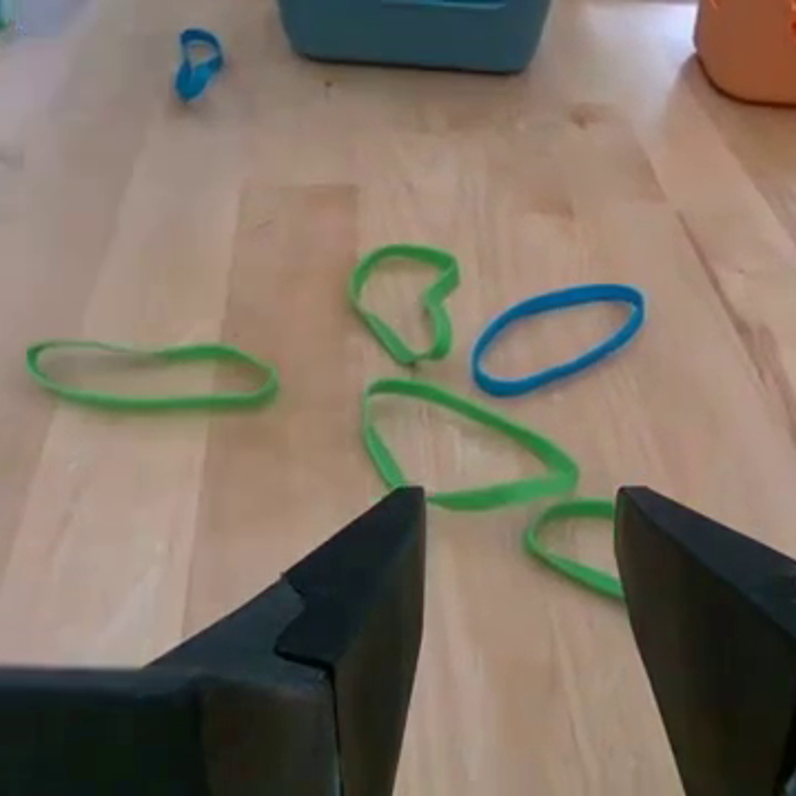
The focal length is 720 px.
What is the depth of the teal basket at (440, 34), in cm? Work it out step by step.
True size ≈ 13.1 cm
Edges: (289, 36), (539, 36)
Size in the image = 539 − 289 = 250 px
Distance = focal length × true size ÷ size in the image = 720 × 13.1 ÷ 250 = 37.7 cm
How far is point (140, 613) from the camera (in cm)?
18.0
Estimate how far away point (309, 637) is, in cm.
6.3
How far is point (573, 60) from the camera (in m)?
0.41
